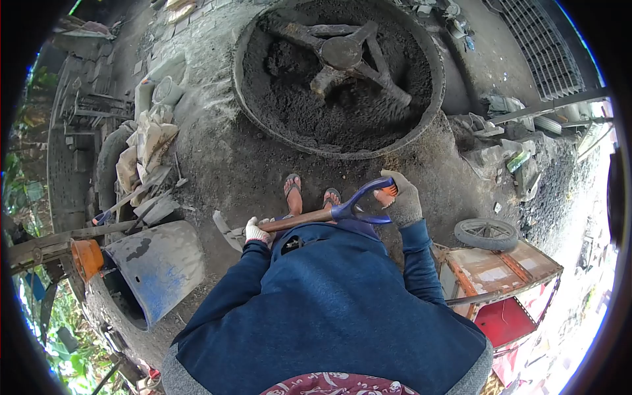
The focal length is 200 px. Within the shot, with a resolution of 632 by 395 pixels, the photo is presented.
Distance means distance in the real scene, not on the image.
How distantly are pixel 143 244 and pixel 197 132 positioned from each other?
0.97m

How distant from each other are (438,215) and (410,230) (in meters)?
1.13

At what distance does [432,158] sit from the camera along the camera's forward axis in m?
1.24

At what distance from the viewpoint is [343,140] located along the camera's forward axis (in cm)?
140.9

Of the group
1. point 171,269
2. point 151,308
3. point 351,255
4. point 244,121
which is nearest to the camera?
point 351,255

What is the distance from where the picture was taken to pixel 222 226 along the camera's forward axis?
2.663 ft

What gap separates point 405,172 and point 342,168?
434 mm

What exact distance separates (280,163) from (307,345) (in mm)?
1251

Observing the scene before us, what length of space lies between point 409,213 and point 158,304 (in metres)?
1.29

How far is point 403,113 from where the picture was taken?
1.21 metres

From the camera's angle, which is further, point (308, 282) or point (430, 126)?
point (430, 126)

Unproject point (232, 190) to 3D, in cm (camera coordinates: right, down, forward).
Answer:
(-58.5, -6.5, 137.2)

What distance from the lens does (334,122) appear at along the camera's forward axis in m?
1.42

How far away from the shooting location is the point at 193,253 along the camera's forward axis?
123.0 centimetres

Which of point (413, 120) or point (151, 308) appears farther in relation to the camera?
point (413, 120)

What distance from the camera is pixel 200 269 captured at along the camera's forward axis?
1282 millimetres

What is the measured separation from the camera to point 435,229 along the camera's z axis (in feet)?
4.24

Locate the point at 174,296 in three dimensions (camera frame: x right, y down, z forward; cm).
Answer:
(-89.2, 62.3, 96.4)

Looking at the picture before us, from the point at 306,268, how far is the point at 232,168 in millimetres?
1245

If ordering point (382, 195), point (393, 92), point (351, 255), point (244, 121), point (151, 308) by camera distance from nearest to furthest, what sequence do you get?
1. point (351, 255)
2. point (382, 195)
3. point (151, 308)
4. point (393, 92)
5. point (244, 121)

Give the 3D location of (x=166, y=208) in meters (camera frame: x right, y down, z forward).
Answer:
(-1.247, 0.077, 1.392)

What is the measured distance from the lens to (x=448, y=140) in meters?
1.24

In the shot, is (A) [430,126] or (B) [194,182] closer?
(A) [430,126]
